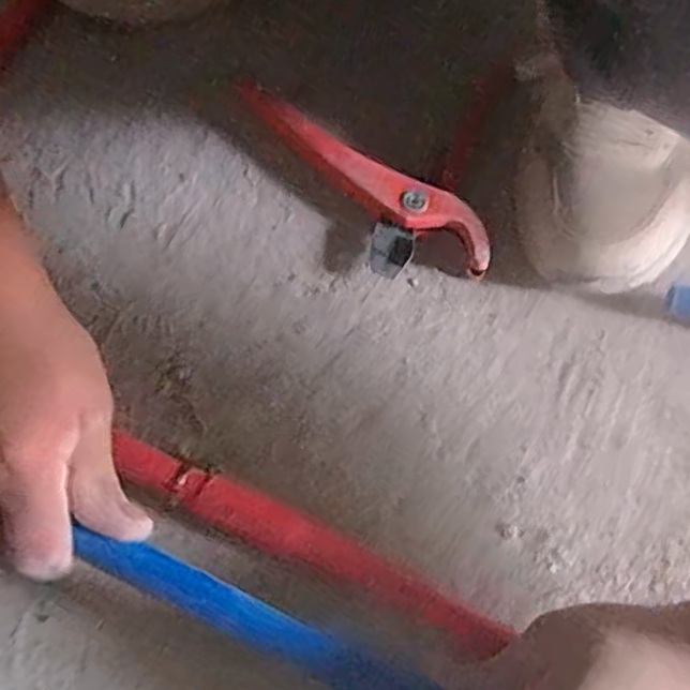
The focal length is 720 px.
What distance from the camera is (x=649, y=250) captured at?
0.433 metres

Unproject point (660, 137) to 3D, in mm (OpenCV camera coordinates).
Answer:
(192, -126, 435)

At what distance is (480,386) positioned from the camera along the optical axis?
16.72 inches

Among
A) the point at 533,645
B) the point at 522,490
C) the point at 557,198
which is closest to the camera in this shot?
the point at 533,645

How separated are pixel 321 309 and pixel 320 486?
0.368ft

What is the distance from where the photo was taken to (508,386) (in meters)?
0.426

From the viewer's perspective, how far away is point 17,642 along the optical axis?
35.1cm

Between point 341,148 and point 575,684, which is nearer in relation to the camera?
point 575,684

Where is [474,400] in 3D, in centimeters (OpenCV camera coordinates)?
(7.6, 3.2, 42.1)

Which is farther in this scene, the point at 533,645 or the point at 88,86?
the point at 88,86

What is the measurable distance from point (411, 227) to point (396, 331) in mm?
70

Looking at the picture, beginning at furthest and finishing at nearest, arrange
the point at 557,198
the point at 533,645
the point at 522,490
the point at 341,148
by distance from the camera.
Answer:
the point at 341,148, the point at 557,198, the point at 522,490, the point at 533,645

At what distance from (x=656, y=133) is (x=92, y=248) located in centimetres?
35.6

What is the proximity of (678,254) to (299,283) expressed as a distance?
241 mm

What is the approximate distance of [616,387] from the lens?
0.427 metres

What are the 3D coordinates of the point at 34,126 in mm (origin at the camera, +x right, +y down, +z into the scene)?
(-209, -147, 483)

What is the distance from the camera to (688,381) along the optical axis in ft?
1.408

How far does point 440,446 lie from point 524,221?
0.153m

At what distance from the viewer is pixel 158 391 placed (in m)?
0.413

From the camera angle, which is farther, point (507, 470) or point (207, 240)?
point (207, 240)

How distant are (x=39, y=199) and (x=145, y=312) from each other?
111 millimetres

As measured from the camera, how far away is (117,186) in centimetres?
47.7

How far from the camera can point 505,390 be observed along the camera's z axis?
0.424m
